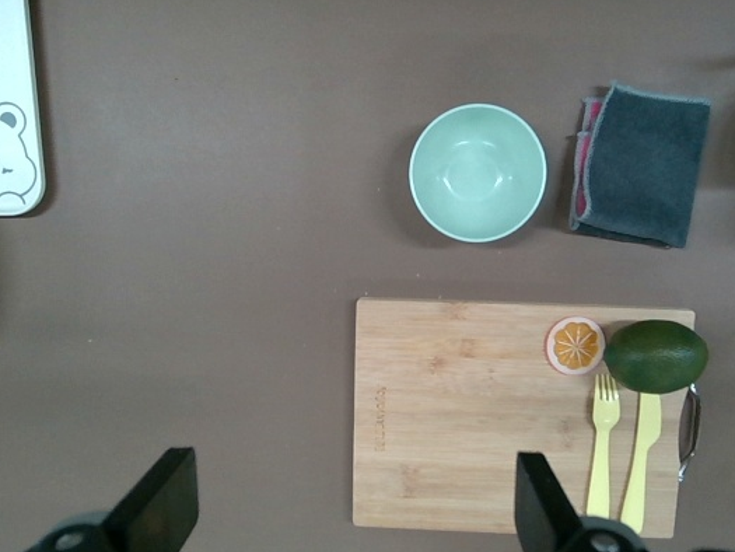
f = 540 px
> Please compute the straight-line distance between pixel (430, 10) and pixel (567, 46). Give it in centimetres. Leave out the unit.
13.4
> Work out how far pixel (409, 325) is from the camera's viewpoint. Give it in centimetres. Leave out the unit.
53.2
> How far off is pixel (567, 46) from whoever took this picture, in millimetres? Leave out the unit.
497
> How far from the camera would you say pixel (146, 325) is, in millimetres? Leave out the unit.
571
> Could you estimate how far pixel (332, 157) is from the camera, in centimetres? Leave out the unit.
53.1
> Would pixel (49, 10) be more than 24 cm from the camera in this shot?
yes
